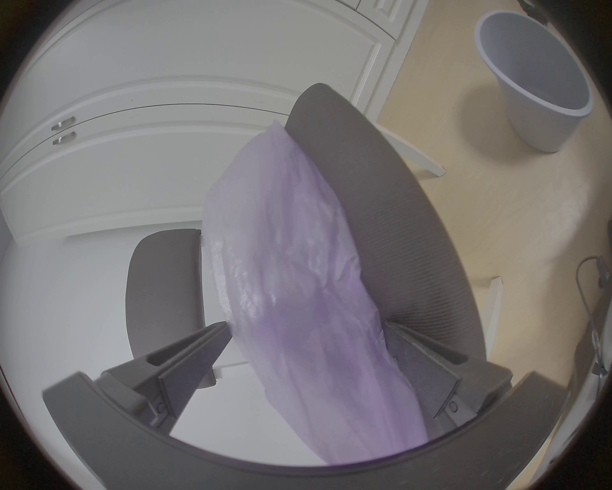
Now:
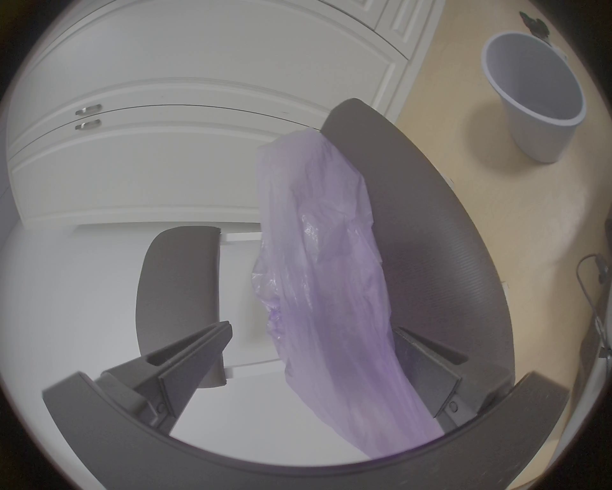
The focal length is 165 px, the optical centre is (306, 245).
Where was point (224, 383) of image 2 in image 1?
[213, 383]
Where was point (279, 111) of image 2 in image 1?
[256, 101]
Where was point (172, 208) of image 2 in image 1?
[155, 209]
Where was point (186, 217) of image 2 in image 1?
[170, 217]
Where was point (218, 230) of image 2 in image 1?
[198, 231]
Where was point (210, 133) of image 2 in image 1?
[185, 131]
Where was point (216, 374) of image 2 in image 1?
[205, 375]
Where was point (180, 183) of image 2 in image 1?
[161, 185]
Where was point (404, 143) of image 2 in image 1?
[371, 136]
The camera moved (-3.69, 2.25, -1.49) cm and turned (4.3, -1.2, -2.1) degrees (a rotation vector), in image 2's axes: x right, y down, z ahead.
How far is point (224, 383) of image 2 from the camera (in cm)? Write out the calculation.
Match in image 1: (213, 383)
Lens distortion: too large to triangulate
Estimated depth: about 26.5 cm
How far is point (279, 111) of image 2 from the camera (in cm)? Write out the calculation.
Match in image 1: (256, 101)
Lens distortion: too large to triangulate
Estimated depth: about 39.3 cm
